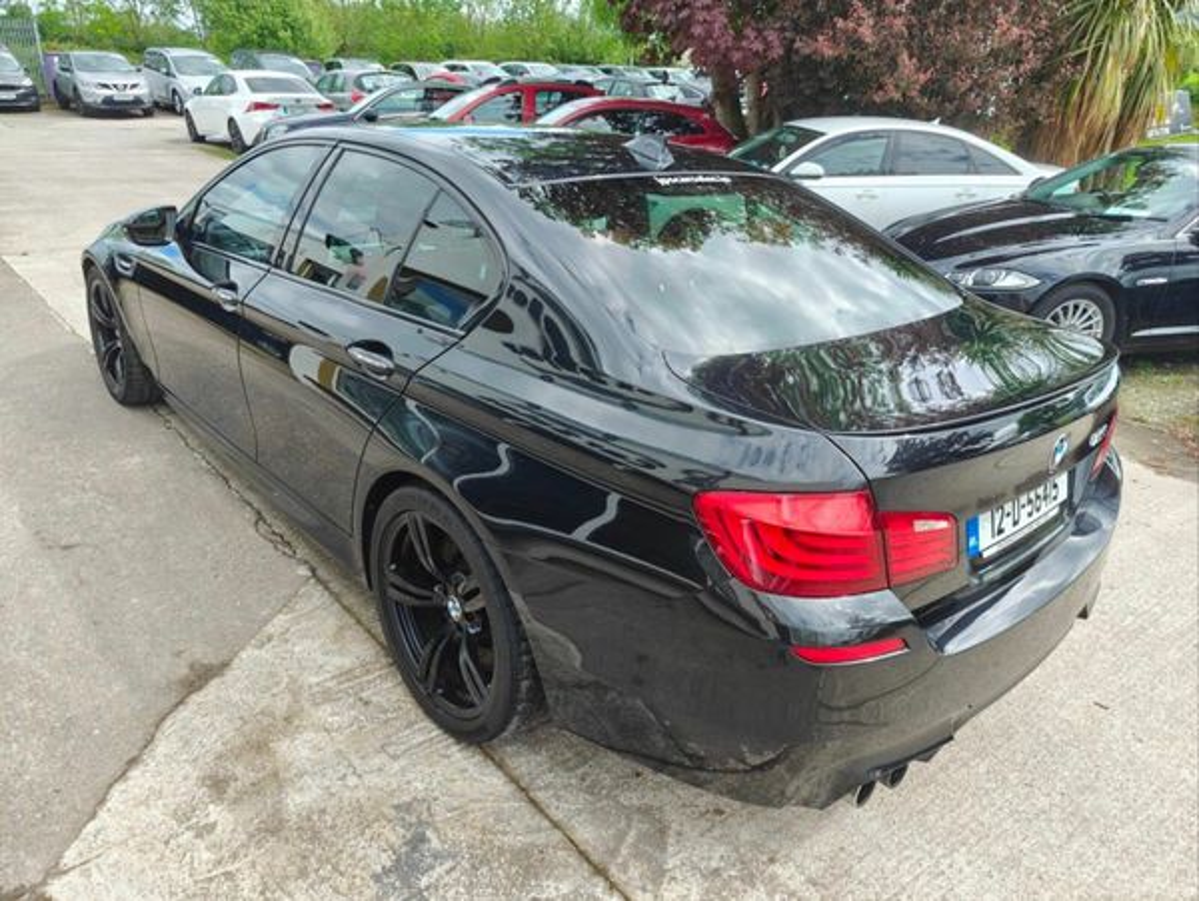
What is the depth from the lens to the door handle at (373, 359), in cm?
211.2
